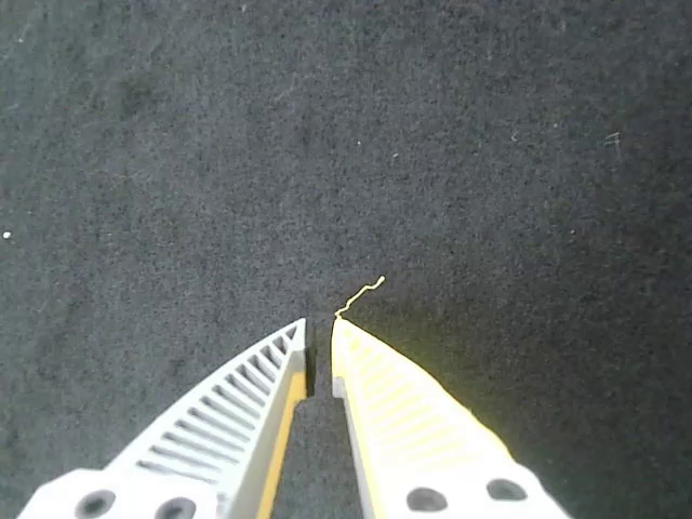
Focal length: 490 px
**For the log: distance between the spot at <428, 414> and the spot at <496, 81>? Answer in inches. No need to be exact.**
From the spot at <428, 414> to the spot at <496, 81> it is 3 inches.

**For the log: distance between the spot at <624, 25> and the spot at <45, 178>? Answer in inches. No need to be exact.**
From the spot at <624, 25> to the spot at <45, 178> it is 7 inches.

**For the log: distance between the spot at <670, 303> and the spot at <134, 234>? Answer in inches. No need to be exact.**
From the spot at <670, 303> to the spot at <134, 234> it is 6 inches.

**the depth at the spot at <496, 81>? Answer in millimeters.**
Looking through the camera, the spot at <496, 81> is about 130 millimeters away.

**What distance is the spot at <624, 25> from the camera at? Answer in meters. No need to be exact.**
The spot at <624, 25> is at a depth of 0.13 meters.

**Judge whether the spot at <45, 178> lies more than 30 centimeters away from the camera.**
Nope.

